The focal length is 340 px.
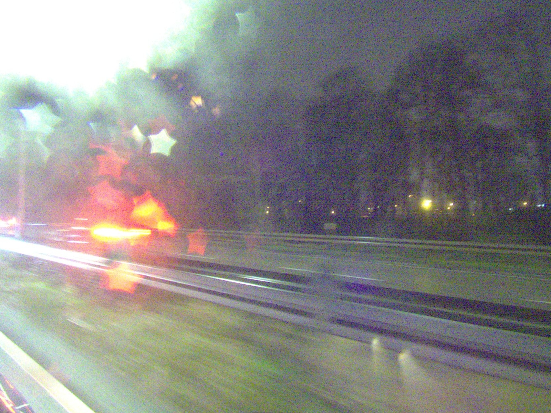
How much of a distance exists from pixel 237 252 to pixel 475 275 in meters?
9.08

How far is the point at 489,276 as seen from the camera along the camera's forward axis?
9.24 m

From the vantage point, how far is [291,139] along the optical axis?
2960 centimetres

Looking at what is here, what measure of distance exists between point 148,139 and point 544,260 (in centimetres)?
5683

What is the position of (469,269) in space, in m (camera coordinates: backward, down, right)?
(-10.52, 1.86, 5.84)

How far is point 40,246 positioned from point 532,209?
27998mm

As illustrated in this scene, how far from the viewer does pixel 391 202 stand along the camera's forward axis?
46339mm

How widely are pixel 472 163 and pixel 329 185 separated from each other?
122 ft

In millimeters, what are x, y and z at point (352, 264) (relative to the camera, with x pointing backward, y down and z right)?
(-11390, 1852, 2537)

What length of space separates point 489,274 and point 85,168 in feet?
140

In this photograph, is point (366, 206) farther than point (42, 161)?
No

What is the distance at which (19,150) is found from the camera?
9313 mm

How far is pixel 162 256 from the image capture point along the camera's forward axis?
12.4 meters

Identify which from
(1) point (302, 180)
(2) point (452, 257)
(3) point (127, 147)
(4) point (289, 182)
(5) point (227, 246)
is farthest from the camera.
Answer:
(3) point (127, 147)

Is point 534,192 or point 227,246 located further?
point 534,192

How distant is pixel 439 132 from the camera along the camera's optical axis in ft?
99.9

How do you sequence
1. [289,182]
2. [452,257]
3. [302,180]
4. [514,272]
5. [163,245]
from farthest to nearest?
[289,182]
[302,180]
[452,257]
[163,245]
[514,272]

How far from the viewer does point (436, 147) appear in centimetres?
2593

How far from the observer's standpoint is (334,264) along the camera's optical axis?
11.3m

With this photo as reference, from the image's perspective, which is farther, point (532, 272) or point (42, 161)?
point (42, 161)

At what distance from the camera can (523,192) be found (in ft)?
82.4

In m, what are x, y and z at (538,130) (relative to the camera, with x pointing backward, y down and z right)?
(-26.09, -5.48, 19.59)

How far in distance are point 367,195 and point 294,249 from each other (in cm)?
1662
